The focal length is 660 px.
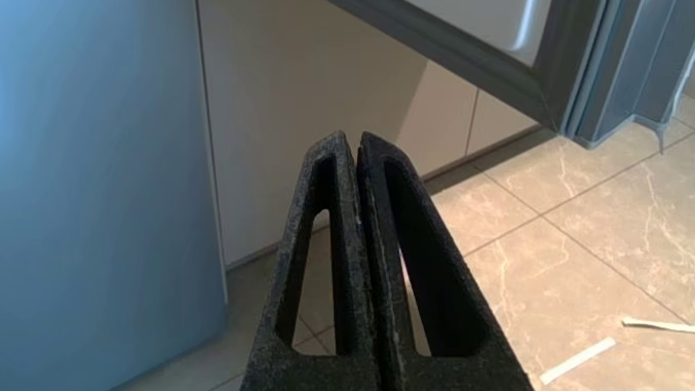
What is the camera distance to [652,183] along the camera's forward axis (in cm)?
154.2

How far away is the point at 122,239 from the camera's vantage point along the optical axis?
2.973 feet

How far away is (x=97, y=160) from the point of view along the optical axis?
0.81m

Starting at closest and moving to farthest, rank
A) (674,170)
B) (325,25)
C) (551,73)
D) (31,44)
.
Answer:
(551,73)
(31,44)
(325,25)
(674,170)

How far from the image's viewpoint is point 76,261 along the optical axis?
2.883 ft

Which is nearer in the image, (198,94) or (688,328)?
(198,94)

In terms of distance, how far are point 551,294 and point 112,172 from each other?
0.86m

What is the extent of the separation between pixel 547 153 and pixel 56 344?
1.15m

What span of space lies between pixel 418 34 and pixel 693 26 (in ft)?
0.48

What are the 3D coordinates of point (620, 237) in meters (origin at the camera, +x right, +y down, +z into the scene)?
(0.554, 0.084, 1.414)

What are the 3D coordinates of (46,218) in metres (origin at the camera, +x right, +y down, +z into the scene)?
(-0.379, 0.028, 0.810)

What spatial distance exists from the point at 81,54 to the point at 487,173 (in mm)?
1024

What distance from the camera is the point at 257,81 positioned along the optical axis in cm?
98.8

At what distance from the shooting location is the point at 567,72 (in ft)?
1.11

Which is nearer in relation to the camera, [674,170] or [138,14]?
[138,14]

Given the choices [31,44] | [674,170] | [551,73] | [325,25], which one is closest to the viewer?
[551,73]

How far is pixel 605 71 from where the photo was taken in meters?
0.33

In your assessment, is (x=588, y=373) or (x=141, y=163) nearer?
(x=141, y=163)

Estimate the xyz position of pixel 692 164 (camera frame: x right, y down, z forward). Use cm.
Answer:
(79.0, -7.3, 159.6)

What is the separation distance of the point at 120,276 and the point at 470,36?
0.72m

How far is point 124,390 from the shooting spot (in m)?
1.10

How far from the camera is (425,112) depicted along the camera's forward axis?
4.227 ft

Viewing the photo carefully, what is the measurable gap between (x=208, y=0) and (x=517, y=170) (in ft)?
3.01
